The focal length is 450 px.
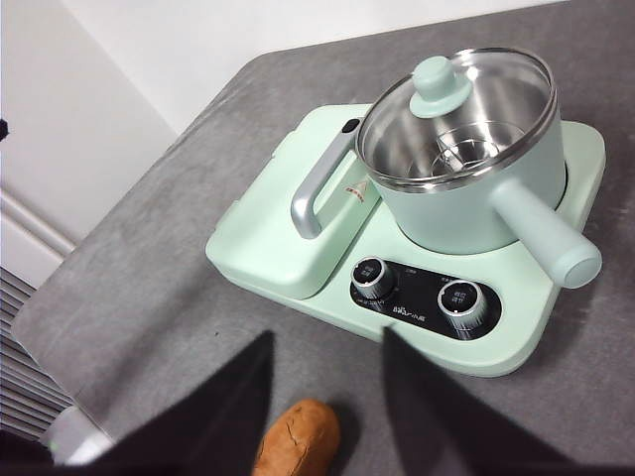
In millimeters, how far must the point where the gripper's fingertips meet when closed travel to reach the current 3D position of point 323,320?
314

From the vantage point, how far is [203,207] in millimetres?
735

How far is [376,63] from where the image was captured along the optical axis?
76.9 centimetres

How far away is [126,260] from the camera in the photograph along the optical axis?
0.742 metres

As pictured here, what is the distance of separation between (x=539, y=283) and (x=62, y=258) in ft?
4.905

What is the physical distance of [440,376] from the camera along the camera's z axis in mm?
94

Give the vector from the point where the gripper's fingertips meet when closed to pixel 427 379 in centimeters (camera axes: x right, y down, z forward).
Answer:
(2.0, 0.0, -3.1)

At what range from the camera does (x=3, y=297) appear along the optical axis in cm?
138.6

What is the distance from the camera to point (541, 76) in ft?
1.097

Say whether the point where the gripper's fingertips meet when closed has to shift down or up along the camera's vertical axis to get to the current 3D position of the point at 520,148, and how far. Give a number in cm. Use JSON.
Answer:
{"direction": "up", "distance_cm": 9.0}

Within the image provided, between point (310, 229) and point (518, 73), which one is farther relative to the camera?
point (310, 229)

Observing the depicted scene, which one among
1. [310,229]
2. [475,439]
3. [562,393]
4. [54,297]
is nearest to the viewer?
[475,439]

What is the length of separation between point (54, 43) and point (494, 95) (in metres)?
1.401

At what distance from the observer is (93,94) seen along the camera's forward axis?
1.423 m

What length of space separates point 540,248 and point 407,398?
220 millimetres

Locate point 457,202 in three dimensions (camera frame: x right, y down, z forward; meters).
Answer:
(0.097, -0.025, 0.327)

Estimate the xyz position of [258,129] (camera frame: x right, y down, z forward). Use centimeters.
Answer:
(-12.3, -19.7, 81.9)

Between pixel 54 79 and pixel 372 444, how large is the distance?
1431mm

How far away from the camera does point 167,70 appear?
134.9cm

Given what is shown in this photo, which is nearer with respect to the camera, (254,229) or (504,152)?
(504,152)

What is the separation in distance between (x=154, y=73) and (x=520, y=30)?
113.8 cm

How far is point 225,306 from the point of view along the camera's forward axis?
0.558 m

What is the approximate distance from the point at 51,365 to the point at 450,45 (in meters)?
0.762

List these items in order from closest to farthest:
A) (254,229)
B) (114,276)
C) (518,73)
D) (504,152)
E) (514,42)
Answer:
(504,152)
(518,73)
(254,229)
(514,42)
(114,276)

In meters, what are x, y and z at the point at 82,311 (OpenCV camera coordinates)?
(-0.379, 0.117, 0.703)

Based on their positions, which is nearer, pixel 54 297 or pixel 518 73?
pixel 518 73

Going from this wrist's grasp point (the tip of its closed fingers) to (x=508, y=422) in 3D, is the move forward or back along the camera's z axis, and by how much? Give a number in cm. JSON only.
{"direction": "back", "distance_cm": 4.8}
